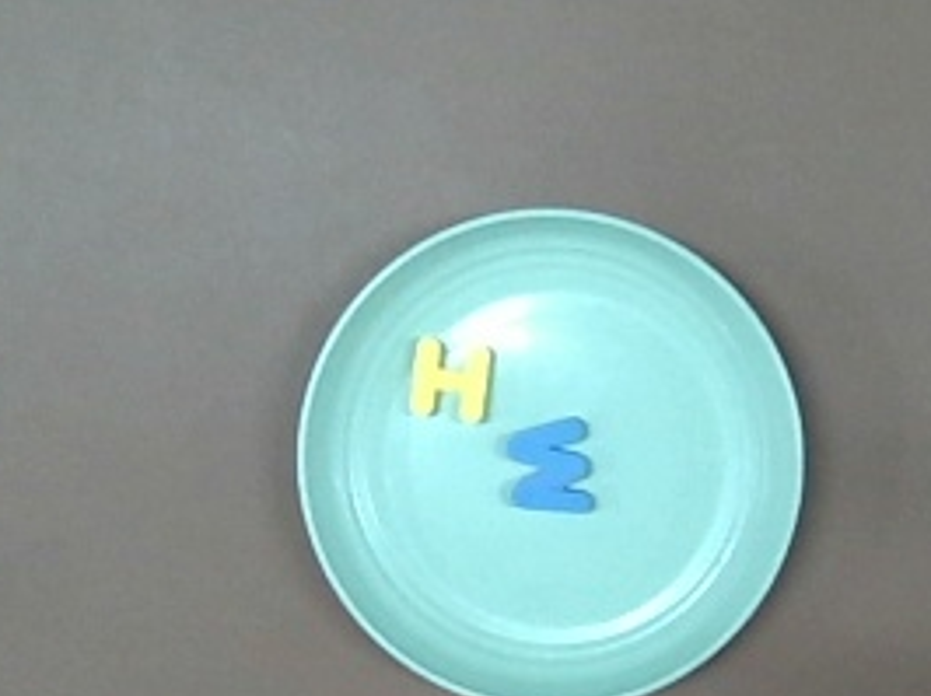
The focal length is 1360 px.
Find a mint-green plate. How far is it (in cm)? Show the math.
Pixel: (652, 606)
Edges: (295, 461), (803, 461)
Size in pixels = 803 − 295 = 508 px
True size ≈ 20.1 cm
Depth = focal length × true size / size in pixels = 1360 × 20.1 / 508 = 53.8 cm
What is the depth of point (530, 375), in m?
0.550
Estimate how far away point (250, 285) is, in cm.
55.6
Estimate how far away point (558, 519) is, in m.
0.559
